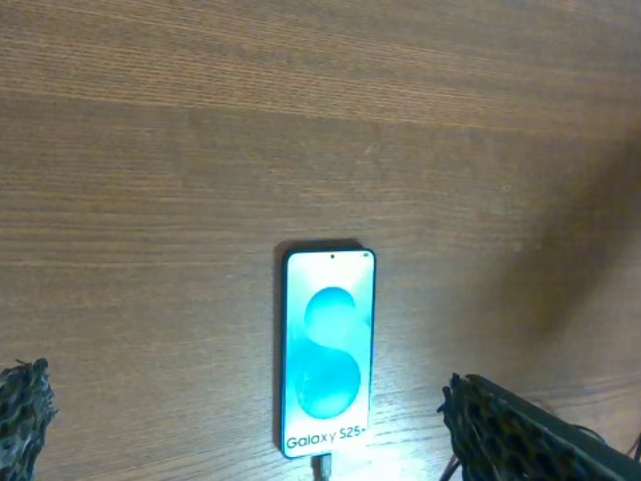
How far does the camera sit from the close phone at pixel column 327, row 278? No need to be exact. Spell it out.
Answer: thirty-two centimetres
Along its longest axis, how long is the close phone at pixel column 327, row 278? No need to be exact. Spell it out.
Answer: sixteen centimetres
